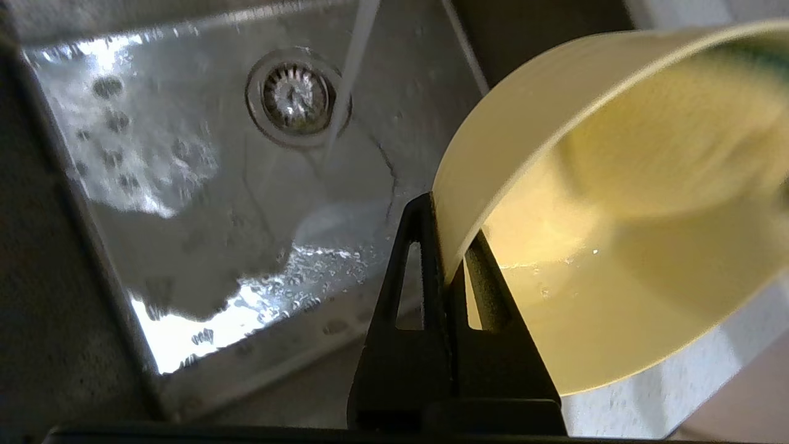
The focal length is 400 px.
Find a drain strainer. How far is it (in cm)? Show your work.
Location: (291, 94)
Edge pixels: (246, 87), (333, 104)
Apparent span = sqrt((333 - 246)**2 + (104 - 87)**2) = 89 px
Real span ~ 9.9 cm
Depth = focal length * real span / apparent span = 400 * 9.9 / 89 = 44.5 cm
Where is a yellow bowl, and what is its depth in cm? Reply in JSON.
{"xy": [653, 285], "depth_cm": 15.4}
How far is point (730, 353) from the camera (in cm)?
32.2
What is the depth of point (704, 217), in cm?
14.4
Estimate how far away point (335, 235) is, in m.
0.45
